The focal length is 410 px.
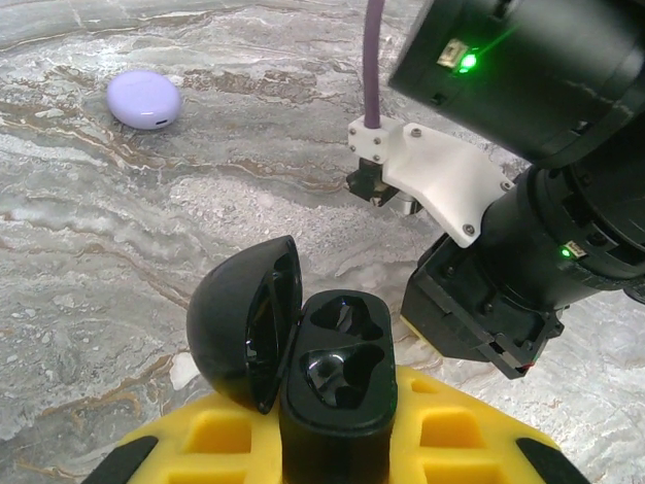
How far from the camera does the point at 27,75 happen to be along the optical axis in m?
0.290

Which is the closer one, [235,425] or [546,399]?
[235,425]

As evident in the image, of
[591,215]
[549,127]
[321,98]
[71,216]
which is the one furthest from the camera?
[321,98]

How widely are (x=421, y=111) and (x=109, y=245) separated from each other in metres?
0.308

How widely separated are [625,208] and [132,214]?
25.3cm

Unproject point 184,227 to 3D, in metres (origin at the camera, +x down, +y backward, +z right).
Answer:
(-0.010, -0.262, -0.089)

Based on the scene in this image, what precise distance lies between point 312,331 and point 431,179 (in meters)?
0.124

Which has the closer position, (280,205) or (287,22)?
(280,205)

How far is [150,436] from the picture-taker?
63mm

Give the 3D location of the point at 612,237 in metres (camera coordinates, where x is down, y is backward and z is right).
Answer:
(-0.002, -0.136, 0.100)

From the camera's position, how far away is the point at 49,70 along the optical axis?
0.299m

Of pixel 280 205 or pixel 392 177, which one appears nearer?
pixel 392 177

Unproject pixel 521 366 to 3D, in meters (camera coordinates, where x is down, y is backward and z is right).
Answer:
(0.054, -0.173, 0.087)

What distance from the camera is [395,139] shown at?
0.193 meters

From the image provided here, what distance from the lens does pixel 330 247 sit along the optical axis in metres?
0.285

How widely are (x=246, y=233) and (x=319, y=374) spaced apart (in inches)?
8.04

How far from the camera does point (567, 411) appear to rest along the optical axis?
0.269 m

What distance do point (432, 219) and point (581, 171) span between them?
19.1cm

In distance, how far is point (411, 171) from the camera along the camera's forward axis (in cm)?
19.2

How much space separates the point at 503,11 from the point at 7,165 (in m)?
0.283

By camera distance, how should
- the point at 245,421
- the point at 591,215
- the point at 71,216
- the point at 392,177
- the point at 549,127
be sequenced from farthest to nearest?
the point at 71,216 → the point at 392,177 → the point at 591,215 → the point at 549,127 → the point at 245,421

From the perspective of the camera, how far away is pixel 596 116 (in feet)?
0.352

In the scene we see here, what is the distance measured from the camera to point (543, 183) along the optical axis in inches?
6.05
